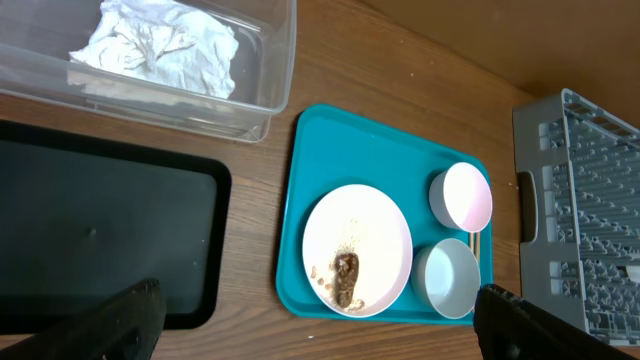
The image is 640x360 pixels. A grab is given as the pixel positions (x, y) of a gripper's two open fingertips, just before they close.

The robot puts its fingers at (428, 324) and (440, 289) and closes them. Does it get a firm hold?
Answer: Yes

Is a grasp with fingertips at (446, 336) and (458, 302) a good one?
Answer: No

